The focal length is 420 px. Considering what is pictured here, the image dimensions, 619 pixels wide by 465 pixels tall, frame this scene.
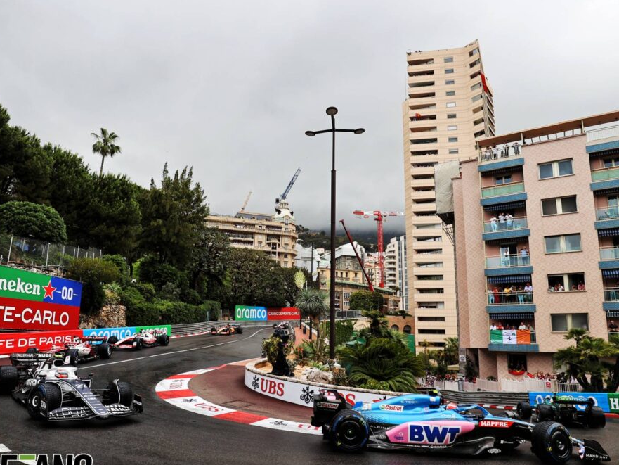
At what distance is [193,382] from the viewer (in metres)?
16.7

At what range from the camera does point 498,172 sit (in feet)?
100

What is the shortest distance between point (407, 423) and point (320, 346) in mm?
10417

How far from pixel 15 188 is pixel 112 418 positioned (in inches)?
1459

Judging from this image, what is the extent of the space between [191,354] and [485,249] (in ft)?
69.1

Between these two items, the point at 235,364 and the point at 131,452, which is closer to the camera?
the point at 131,452

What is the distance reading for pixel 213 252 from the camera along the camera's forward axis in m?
63.4

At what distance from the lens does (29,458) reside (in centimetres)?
700

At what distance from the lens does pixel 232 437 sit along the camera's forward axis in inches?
352

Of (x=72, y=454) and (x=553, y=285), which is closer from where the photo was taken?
(x=72, y=454)

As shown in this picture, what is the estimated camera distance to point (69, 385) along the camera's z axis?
10.1 m

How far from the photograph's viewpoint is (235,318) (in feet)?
225

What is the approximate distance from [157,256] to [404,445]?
51.0 meters

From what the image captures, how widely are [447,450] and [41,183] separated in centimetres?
4285

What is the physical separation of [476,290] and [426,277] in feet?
142

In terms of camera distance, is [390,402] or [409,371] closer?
[390,402]

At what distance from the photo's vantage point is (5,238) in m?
26.3

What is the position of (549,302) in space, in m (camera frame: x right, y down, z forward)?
(15.54, 4.51, 26.60)

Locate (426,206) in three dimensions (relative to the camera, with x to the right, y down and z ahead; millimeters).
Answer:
(21685, -4790, 77392)

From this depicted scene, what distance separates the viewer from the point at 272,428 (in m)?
10.0

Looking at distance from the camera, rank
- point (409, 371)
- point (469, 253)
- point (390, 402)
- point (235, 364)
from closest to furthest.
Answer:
1. point (390, 402)
2. point (409, 371)
3. point (235, 364)
4. point (469, 253)

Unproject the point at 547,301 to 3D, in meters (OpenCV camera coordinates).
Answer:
(15.47, 4.48, 26.65)

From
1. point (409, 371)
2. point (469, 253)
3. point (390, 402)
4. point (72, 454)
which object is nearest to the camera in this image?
point (72, 454)
